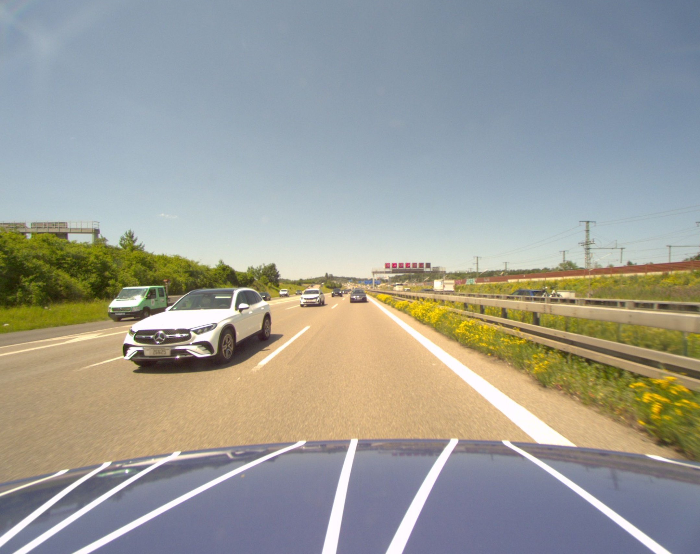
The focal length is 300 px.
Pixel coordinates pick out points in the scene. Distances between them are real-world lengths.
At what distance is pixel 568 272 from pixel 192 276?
60169 mm

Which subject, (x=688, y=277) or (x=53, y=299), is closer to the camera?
(x=53, y=299)

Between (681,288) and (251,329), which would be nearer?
(251,329)

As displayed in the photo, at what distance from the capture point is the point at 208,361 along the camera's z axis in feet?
18.9

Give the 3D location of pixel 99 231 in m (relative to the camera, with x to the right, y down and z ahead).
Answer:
(-33.86, -6.05, 41.00)

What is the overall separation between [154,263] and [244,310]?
117 ft

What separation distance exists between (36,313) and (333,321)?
1852cm

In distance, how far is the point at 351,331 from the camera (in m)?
11.2

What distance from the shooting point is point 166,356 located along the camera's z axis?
563cm

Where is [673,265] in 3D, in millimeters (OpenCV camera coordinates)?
(36405, -1209, 32750)

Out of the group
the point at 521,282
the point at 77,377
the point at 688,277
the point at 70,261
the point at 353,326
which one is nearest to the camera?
the point at 77,377

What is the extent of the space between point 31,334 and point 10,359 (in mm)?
7650

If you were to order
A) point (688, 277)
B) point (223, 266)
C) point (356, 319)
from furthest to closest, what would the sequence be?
point (223, 266) → point (688, 277) → point (356, 319)

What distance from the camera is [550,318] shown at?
518 cm

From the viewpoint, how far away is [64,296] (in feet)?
75.3

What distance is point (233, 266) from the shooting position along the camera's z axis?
67.8m

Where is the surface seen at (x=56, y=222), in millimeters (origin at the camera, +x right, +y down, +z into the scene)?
(-40218, -7297, 41641)

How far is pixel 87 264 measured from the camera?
26.3 meters

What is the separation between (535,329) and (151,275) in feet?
119

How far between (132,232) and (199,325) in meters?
42.7

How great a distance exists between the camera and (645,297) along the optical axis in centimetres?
2670

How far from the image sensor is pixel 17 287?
792 inches

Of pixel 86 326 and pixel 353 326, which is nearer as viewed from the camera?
pixel 353 326
